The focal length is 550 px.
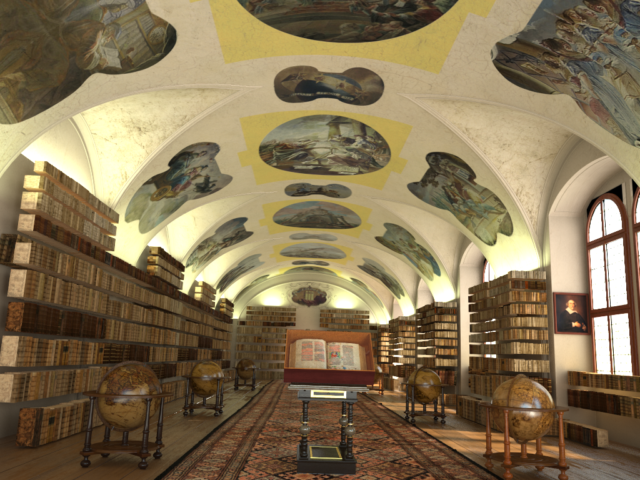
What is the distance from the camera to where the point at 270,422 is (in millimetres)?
13072

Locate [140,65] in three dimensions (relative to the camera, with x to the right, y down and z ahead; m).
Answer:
(-3.21, -3.33, 9.93)

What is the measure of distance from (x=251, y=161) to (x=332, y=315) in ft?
75.0

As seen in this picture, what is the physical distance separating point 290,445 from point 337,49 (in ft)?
24.6

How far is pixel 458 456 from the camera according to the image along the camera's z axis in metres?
9.32

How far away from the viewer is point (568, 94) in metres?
9.64

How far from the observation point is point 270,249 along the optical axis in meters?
29.8

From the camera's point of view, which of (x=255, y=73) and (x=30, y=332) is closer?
(x=30, y=332)

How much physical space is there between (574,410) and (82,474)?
1073 centimetres

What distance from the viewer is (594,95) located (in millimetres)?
9228

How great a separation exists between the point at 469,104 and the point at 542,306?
17.0 feet

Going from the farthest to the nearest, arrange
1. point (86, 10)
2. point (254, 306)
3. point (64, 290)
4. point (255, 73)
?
point (254, 306), point (255, 73), point (64, 290), point (86, 10)

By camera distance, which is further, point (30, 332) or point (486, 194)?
point (486, 194)

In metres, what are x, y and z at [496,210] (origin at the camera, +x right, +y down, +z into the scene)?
(4.77, -1.08, 14.96)

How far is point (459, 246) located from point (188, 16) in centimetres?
1477

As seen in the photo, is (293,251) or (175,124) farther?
(293,251)

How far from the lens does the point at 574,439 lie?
11.7 m

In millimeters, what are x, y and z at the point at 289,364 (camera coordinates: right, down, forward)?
(-416, 1560, 7608)

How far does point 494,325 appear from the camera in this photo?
14614 mm

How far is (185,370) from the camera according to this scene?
72.2 ft

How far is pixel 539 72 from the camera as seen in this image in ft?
31.5

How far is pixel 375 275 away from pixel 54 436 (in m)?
24.5

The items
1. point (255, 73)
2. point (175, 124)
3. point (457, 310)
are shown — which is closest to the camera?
point (255, 73)
